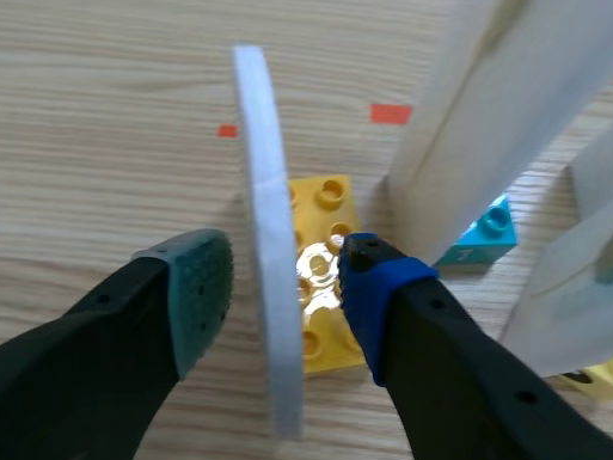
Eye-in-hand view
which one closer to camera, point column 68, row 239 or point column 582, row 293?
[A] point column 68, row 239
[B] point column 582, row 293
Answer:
[B]
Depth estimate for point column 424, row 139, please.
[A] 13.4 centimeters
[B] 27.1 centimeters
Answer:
[A]
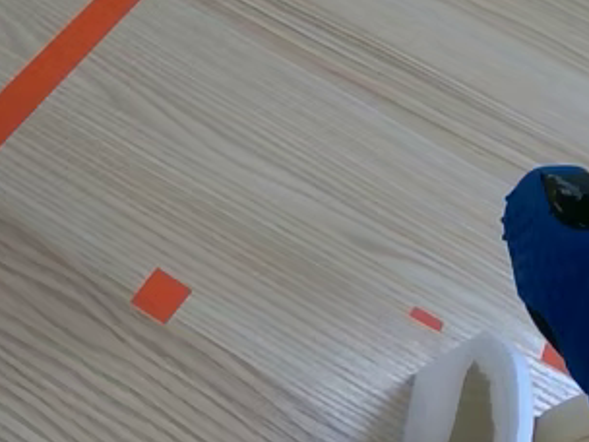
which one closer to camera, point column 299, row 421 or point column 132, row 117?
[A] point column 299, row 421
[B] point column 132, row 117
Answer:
[A]
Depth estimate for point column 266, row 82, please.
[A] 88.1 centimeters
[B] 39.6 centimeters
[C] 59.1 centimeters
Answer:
[B]
